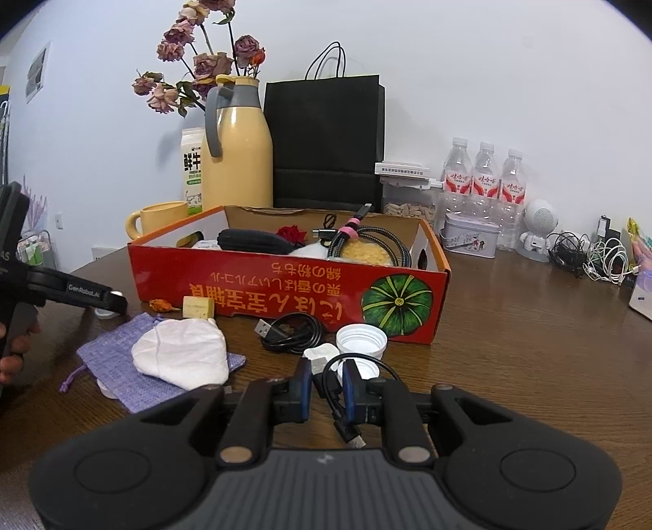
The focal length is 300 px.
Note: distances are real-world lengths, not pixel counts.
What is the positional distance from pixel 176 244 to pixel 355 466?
15.15 inches

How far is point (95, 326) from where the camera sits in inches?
10.23

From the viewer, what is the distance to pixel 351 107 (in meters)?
0.499

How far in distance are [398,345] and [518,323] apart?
167 mm

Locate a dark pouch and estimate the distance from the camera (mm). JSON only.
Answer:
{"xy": [255, 239], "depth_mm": 309}

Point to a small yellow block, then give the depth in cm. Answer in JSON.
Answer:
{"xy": [198, 307], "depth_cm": 27.5}

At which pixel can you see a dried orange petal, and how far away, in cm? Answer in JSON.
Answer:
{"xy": [162, 305], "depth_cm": 29.0}

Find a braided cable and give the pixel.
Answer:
(367, 241)

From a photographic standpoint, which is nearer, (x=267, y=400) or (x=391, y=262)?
(x=267, y=400)

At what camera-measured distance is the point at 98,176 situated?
2.965ft

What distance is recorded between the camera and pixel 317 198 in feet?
1.953

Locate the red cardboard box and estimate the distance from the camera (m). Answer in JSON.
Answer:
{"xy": [294, 292], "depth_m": 0.261}

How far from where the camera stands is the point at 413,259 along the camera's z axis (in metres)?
0.419

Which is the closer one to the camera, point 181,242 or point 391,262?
point 391,262

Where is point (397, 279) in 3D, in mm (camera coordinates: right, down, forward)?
(56, -11, 237)

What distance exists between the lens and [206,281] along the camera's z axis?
27.6 cm

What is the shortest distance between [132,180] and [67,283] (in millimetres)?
919

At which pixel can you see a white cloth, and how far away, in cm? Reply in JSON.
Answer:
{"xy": [181, 357], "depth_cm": 19.6}

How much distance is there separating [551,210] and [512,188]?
0.104 meters

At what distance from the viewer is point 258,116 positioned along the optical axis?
47.1 centimetres

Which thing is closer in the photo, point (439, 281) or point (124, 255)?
point (439, 281)

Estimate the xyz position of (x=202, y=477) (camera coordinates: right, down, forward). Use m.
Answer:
(-0.023, 0.035, 0.046)

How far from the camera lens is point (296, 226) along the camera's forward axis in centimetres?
46.7
